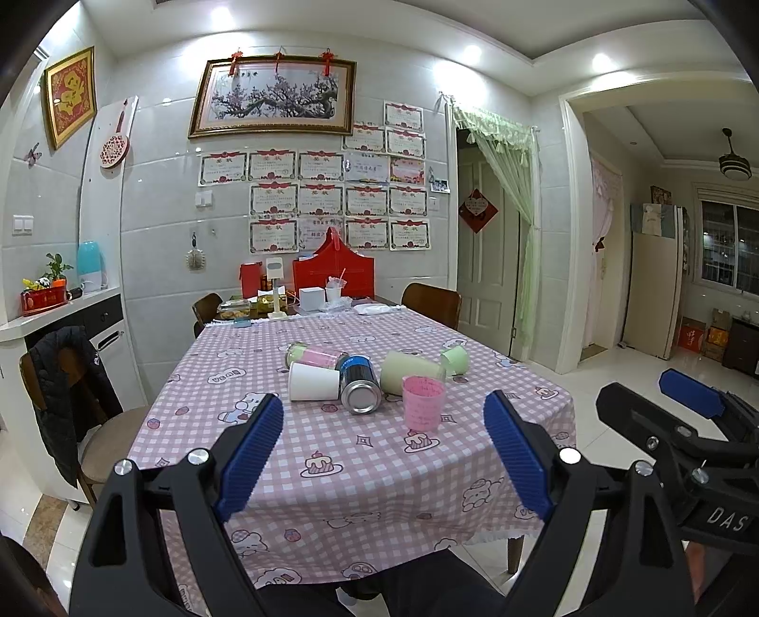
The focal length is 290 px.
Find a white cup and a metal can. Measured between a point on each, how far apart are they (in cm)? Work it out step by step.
White cup: at (309, 382), depth: about 48.0 cm
Metal can: at (359, 388), depth: about 44.8 cm
Gap in the image plane: about 8.9 cm
Depth gap = 48.0 - 44.8 = 3.2 cm
Distance = sqrt(gap in the image plane^2 + depth gap^2) = sqrt(8.9^2 + 3.2^2) = 9.5 cm
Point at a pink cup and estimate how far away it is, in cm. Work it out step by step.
Pixel: (422, 393)
Edge pixels: (403, 404), (444, 404)
Apparent span = 444 - 403 = 41 px
True span: about 5.9 cm
Depth = focal length * true span / apparent span = 290 * 5.9 / 41 = 41.7 cm
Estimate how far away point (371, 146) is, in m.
1.556
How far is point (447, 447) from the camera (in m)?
0.376
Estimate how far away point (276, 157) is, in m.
1.378
